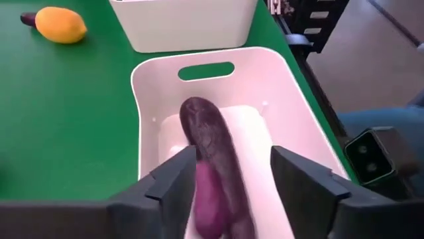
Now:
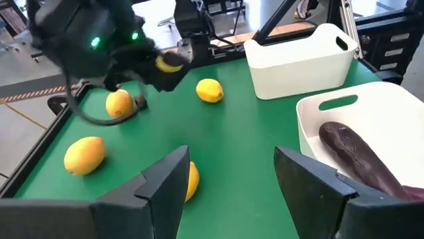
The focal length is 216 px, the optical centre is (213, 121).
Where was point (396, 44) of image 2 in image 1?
[322, 5]
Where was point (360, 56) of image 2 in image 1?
[278, 12]
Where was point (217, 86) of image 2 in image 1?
[71, 19]
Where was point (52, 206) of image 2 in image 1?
on the gripper
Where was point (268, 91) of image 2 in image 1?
[141, 40]
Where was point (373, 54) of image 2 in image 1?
[298, 12]
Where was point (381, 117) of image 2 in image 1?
[263, 97]
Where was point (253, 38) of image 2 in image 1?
out of view
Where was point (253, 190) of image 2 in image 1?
[71, 188]
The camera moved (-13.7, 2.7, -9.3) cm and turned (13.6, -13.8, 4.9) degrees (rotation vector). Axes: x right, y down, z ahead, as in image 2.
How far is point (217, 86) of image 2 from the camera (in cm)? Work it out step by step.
In image 1: (71, 19)
Lens distortion: small
With the camera's turn undone = (71, 19) rotated by (-13.6, 13.8, -4.9) degrees = (138, 92)
Disparity in x = 138 - 217 = -79 px
Pixels from centre = 138 - 213 = -75 px
Depth = (focal length × move right - pixels from centre × move ahead) / disparity = (216 × (-13.7) - (-75) × (-9.3)) / (-79) = (-2959.2 - 697.5) / (-79) = -3656.7 / (-79) = 46.3 cm
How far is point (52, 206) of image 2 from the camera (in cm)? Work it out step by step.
In image 1: it moves with the camera, so can't triangulate
Estimated depth ≈ 3.4 cm
